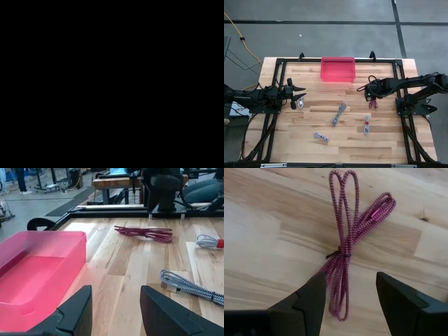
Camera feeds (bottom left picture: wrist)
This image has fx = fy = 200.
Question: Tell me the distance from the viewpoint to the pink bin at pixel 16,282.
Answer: The pink bin at pixel 16,282 sits 39.9 centimetres from the camera.

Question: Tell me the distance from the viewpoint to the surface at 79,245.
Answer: The surface at 79,245 sits 41.2 centimetres from the camera.

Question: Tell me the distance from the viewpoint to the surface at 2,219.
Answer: The surface at 2,219 sits 357.2 centimetres from the camera.

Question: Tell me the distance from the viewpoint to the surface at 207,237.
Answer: The surface at 207,237 sits 50.7 centimetres from the camera.

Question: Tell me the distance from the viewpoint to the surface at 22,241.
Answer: The surface at 22,241 sits 49.2 centimetres from the camera.

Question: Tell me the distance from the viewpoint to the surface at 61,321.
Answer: The surface at 61,321 sits 6.4 centimetres from the camera.

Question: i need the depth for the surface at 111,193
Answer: From where the picture was taken, the surface at 111,193 is about 188.3 centimetres away.

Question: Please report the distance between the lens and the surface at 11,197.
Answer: Looking through the camera, the surface at 11,197 is about 512.3 centimetres away.

